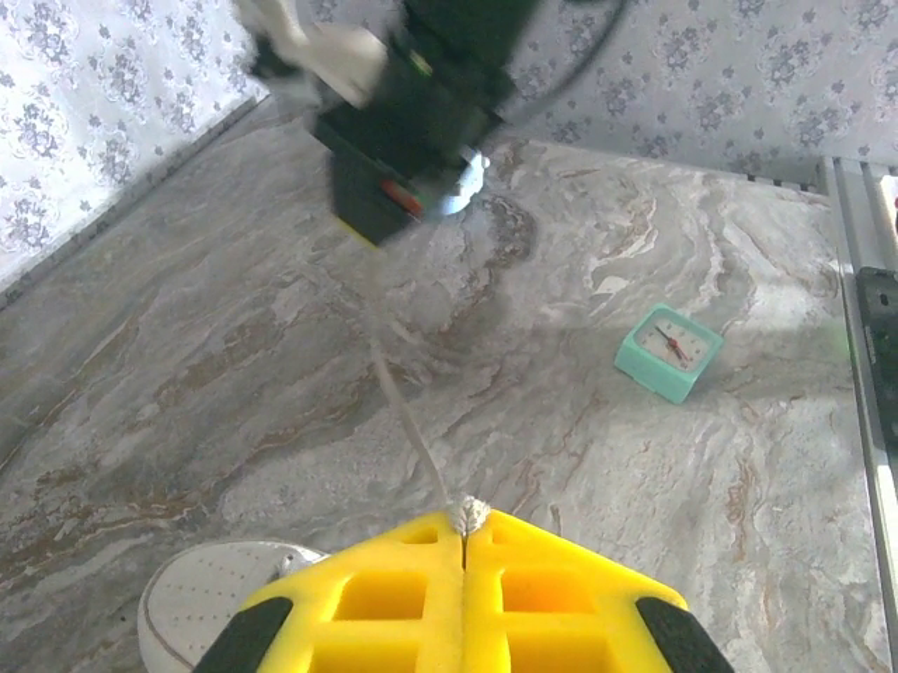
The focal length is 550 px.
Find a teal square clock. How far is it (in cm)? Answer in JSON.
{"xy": [668, 349], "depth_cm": 42.5}
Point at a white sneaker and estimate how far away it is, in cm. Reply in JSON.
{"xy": [191, 596], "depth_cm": 27.8}
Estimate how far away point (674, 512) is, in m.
0.364
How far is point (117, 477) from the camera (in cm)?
38.2
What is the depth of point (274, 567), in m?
0.274
